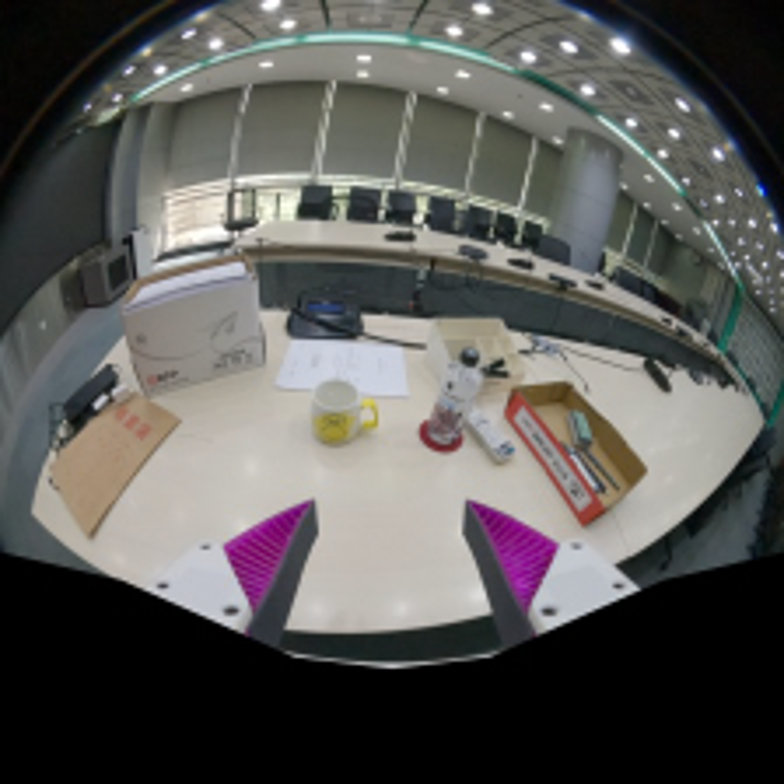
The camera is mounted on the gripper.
If the box drawn around the yellow cup is expanded until it covers the black cap at (470, 358) too, which vertical edge of the box stays where it was, the right or left one?
(1) left
(2) right

(1)

Suppose a pointer is wrongly resting on the black cap at (470, 358) instead of the yellow cup. To fix it, should it slide right or left in the picture?
(1) left
(2) right

(1)

